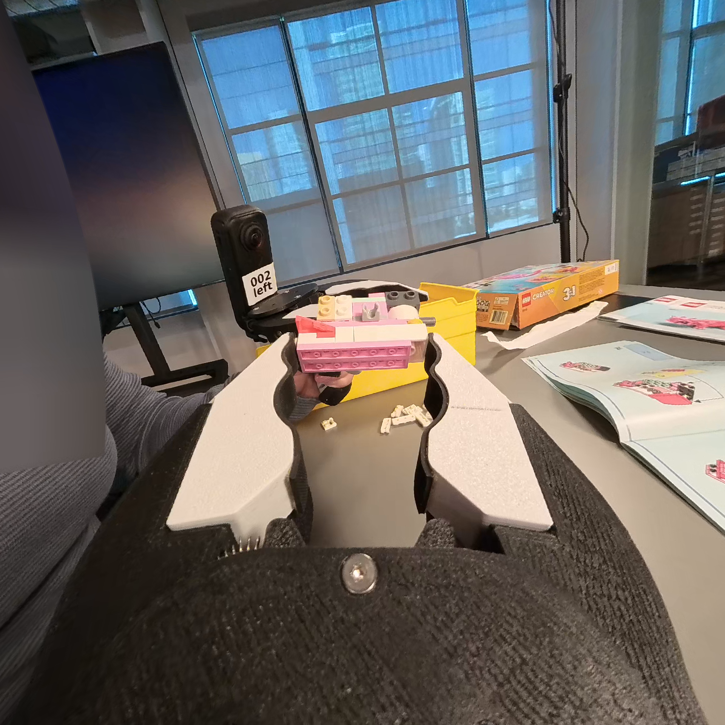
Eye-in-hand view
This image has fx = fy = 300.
Now determine: point (575, 498) or point (448, 77), which is farther from the camera? Return JSON. -> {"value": "point (448, 77)"}
I'm trying to figure out if point (508, 655) or point (202, 318) is closer to the camera. Which? Return JSON. -> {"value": "point (508, 655)"}
Depth reading at point (372, 173) in mm? Return JSON. -> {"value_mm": 2867}
How far away from the viewer does point (525, 506) sit in mm? Return JSON. -> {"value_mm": 64}
How far are point (575, 498) and point (508, 655) from each other in mm? Return JSON. -> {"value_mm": 37}
What's the depth of point (267, 493) in this frame in mm? Return JSON. -> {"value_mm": 67}
What's the distance between point (448, 77) and point (267, 493) in mm? Return JSON. -> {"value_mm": 3781}
how far away is point (372, 173) from point (525, 506)
In mm, please. Return JSON. -> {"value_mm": 3336}
